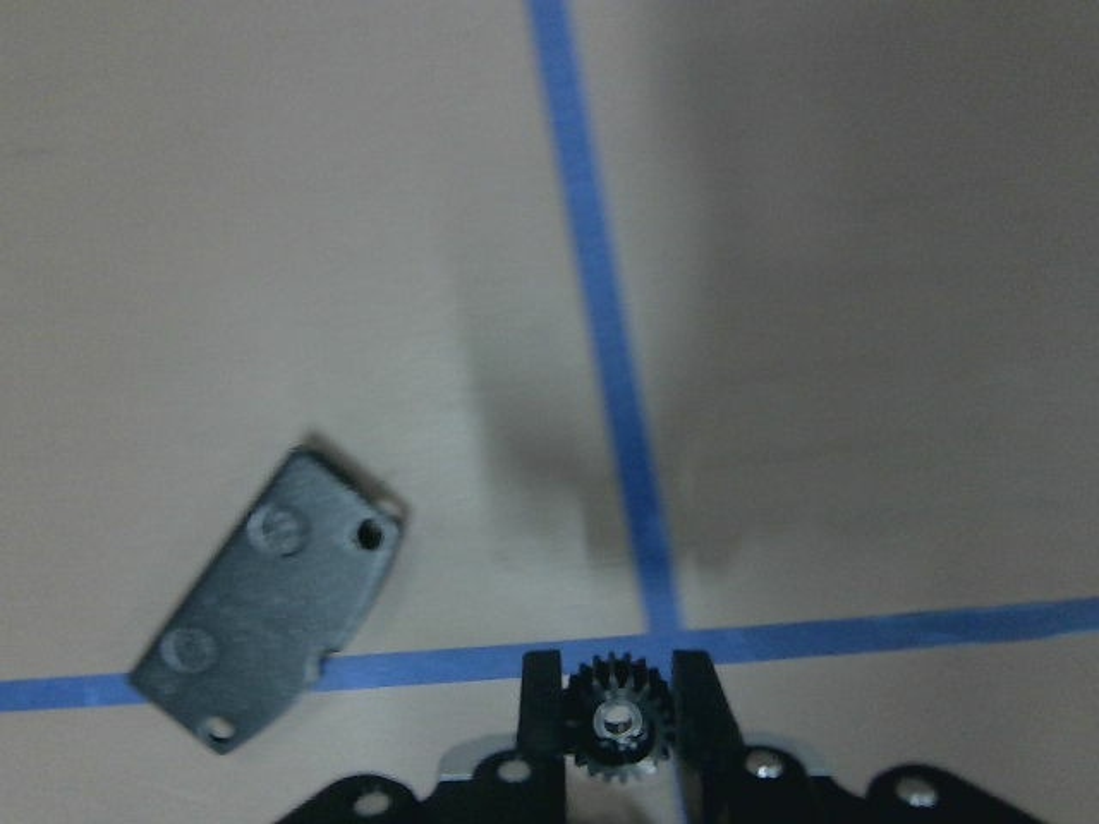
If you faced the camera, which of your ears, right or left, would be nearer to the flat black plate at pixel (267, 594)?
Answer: Right
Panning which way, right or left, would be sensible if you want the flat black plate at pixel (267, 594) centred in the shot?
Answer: Left
